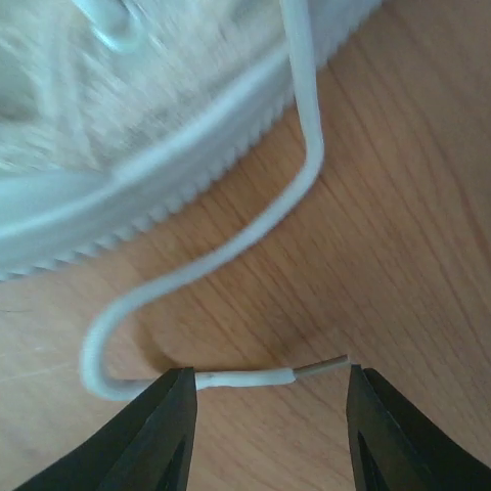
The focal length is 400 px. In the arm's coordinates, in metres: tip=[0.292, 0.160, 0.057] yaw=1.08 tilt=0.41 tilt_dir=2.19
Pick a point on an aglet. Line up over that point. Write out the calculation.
Aglet: at (323, 366)
Spot straight below the gripper: (249, 332)
Offset right in the picture ≈ 0.027 m
Offset up in the picture ≈ -0.014 m
Picture right, in the arm's axes = (cos(yaw), sin(yaw)) = (cos(1.08), sin(1.08)) = (0.471, 0.882)
Picture up, in the arm's axes = (-sin(yaw), cos(yaw)) = (-0.882, 0.471)
Move = offset right * picture right + offset up * picture up = 0.027 * (0.471, 0.882) + (-0.014) * (-0.882, 0.471) = (0.025, 0.017) m
Goal = tip + move = (0.292, 0.160) + (0.025, 0.017) = (0.317, 0.177) m
Distance to move = sqrt(0.025^2 + 0.017^2) = 0.030 m
Lined up before the move (within 0.02 m)? 0.030 >= 0.02, so no
